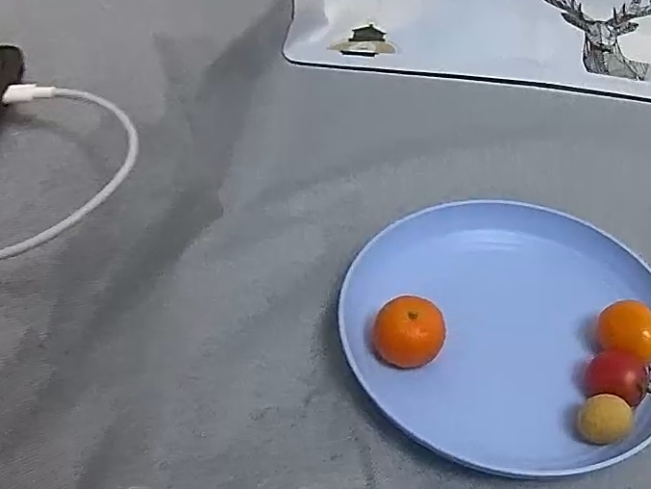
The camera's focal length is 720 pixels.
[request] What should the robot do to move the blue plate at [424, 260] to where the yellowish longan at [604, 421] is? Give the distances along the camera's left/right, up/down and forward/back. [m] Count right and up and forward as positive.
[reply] (0.090, -0.088, -0.080)
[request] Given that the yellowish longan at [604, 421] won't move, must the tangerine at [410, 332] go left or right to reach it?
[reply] right
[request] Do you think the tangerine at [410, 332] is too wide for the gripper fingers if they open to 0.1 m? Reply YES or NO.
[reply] NO
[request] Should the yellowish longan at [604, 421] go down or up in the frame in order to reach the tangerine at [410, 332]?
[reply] up
